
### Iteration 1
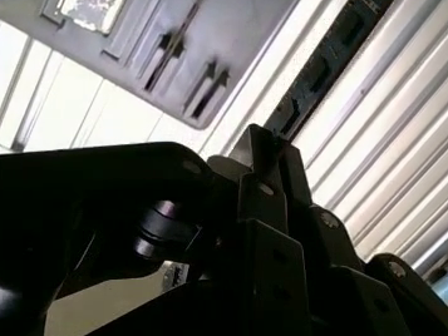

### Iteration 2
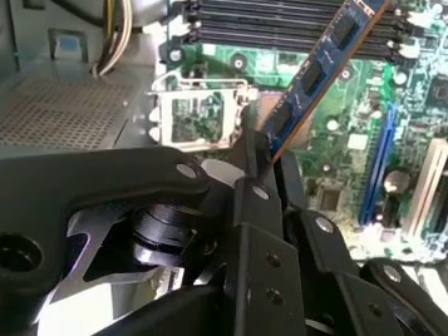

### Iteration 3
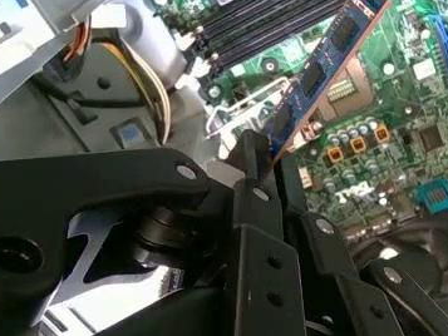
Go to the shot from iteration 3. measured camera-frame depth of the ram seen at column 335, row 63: 14.6 cm
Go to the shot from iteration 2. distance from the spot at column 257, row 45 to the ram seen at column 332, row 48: 19.2 cm
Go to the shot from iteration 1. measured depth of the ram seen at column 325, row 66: 14.8 cm
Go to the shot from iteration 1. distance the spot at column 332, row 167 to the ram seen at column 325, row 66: 24.3 cm
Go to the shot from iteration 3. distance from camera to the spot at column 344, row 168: 38.2 cm
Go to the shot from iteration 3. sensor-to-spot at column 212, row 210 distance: 10.9 cm
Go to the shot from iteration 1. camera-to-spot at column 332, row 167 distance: 38.3 cm
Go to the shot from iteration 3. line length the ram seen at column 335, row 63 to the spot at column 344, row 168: 24.5 cm
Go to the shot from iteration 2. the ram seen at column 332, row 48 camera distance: 14.6 cm
